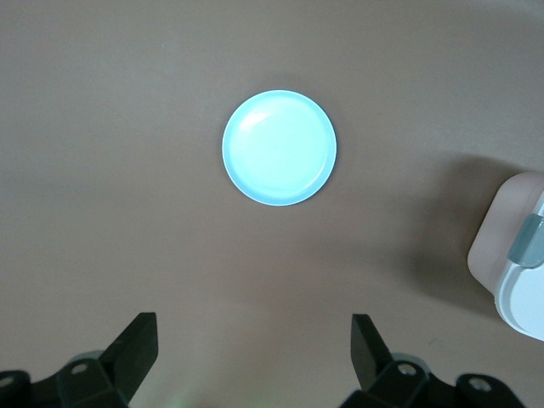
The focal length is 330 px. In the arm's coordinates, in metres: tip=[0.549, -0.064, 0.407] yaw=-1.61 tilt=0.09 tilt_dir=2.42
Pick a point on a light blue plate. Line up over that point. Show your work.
Light blue plate: pixel (278, 138)
Where the gripper would land: (282, 206)
Error right in the image ≈ -0.005 m
Error up in the image ≈ 0.114 m
Image right, in the arm's axes = (cos(yaw), sin(yaw)) = (cos(-1.61), sin(-1.61)) = (-0.039, -0.999)
Image up, in the arm's axes = (-sin(yaw), cos(yaw)) = (0.999, -0.039)
Move = error right × image right + error up × image up = -0.005 × (-0.039, -0.999) + 0.114 × (0.999, -0.039) = (0.114, 0.001) m
New position = tip + move = (0.549, -0.064) + (0.114, 0.001) = (0.663, -0.063) m
Length of the move = √(0.114² + 0.001²) = 0.114 m
Lined up already (within 0.02 m)? 0.114 ≥ 0.02, so no
